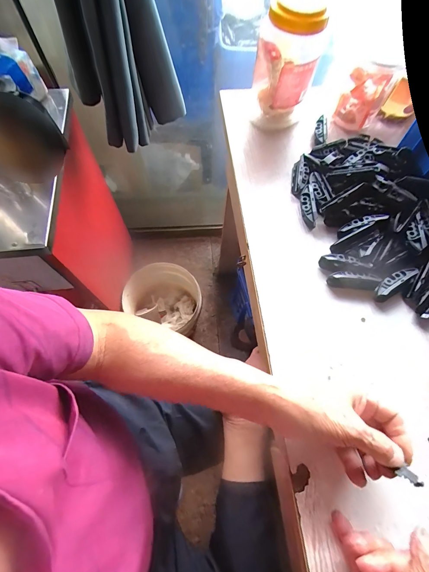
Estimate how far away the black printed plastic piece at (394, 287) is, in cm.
37.8
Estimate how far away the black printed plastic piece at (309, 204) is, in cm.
42.4
